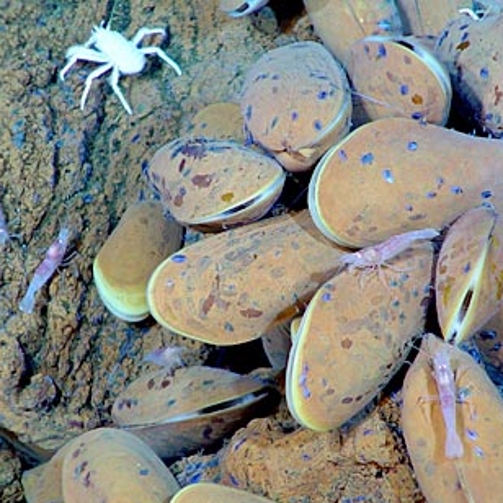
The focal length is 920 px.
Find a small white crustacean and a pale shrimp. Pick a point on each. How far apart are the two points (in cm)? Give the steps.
Small white crustacean: pixel (115, 57), depth ≈ 59.4 cm
Pale shrimp: pixel (44, 270), depth ≈ 55.0 cm
Gap across the image ≈ 14.2 cm
Depth gap = 59.4 − 55.0 = 4.4 cm
Total distance = √(gap across the image² + depth gap²) = √(14.2² + 4.4²) = 14.9 cm
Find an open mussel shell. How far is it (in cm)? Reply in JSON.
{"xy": [415, 180], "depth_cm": 48.1}
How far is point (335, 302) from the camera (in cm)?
46.7
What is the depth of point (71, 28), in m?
0.603
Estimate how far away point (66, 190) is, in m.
0.574
